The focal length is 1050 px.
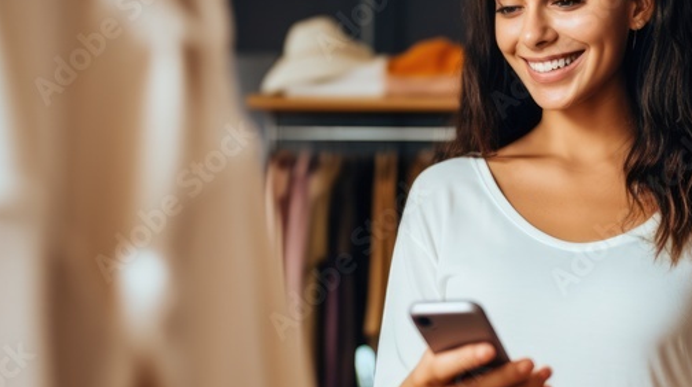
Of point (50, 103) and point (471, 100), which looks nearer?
point (50, 103)

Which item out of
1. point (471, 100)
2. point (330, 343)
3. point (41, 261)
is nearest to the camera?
point (41, 261)

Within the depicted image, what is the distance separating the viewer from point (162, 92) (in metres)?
0.51

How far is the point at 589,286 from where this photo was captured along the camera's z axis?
1.10 meters

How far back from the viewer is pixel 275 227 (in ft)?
11.0

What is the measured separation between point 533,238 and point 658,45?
0.31 m

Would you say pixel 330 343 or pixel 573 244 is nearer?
pixel 573 244

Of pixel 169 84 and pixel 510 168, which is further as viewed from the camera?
pixel 510 168

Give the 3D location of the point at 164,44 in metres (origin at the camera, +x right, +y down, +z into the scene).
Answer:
(-0.09, -0.07, 0.52)

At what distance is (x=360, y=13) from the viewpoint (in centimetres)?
408

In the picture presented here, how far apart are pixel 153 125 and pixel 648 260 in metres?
0.73

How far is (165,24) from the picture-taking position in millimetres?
521

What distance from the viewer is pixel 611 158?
124cm

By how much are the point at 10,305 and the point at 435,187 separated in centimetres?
80

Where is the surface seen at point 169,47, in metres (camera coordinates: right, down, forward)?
(-0.08, -0.07, 0.52)

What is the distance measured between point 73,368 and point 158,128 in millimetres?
117

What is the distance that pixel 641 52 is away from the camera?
4.17 feet

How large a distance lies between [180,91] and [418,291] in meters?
0.69

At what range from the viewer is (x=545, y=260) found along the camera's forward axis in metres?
1.12

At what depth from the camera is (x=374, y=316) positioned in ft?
10.4

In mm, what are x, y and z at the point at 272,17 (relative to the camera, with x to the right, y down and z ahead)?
(-281, -685, 4146)

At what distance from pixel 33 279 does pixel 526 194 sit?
82 centimetres

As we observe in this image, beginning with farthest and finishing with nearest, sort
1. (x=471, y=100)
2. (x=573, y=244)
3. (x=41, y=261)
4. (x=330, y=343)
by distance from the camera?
1. (x=330, y=343)
2. (x=471, y=100)
3. (x=573, y=244)
4. (x=41, y=261)
